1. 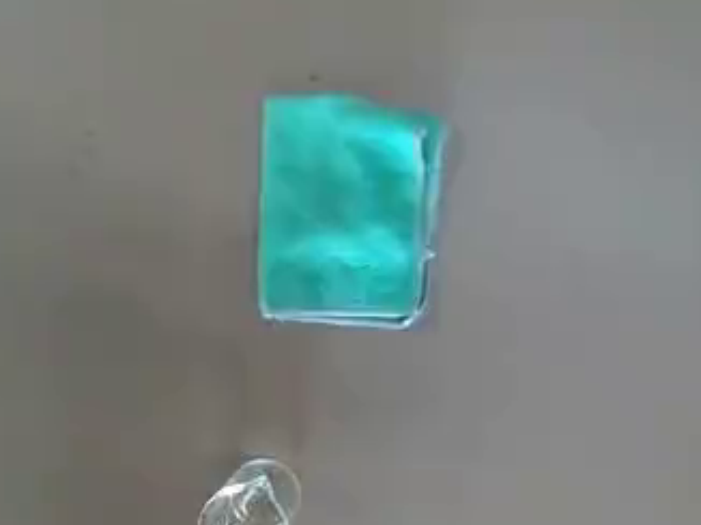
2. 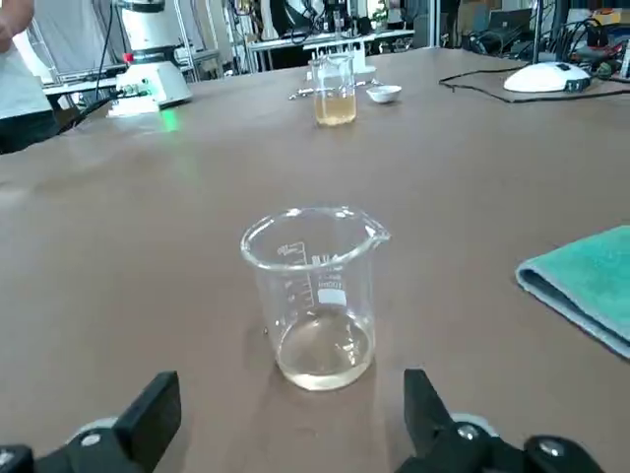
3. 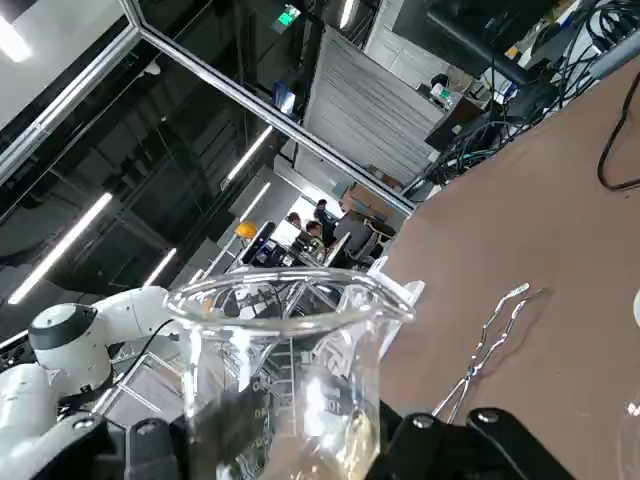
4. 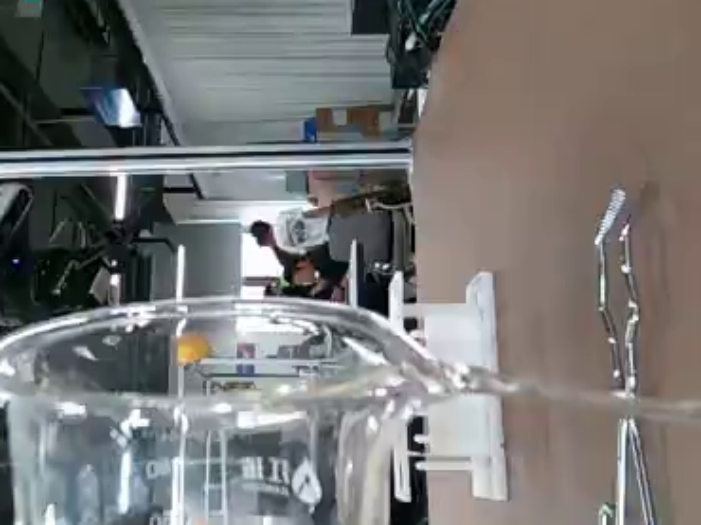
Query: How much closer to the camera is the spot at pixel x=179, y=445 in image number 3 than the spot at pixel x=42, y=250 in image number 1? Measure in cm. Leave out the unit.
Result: 48
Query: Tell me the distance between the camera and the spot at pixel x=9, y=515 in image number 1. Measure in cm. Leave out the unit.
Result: 61
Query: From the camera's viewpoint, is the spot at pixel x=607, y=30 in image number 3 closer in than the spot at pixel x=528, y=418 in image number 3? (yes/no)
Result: No.
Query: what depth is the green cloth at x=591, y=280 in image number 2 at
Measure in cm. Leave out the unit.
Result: 21
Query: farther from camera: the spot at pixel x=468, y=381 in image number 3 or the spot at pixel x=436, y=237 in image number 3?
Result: spot at pixel x=436, y=237 in image number 3
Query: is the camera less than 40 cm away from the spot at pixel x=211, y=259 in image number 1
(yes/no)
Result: No.
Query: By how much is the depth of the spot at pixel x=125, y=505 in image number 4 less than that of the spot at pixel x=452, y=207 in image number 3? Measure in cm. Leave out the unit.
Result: 82
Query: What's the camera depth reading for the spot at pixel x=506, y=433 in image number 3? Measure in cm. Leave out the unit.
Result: 10
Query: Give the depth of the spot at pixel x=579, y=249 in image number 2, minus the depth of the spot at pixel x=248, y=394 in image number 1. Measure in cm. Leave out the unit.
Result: -35
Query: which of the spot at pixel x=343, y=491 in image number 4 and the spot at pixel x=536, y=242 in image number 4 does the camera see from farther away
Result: spot at pixel x=536, y=242 in image number 4
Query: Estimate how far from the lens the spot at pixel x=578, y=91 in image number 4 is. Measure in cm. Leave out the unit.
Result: 50
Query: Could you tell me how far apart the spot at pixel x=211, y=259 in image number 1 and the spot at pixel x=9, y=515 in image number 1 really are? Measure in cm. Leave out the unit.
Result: 25
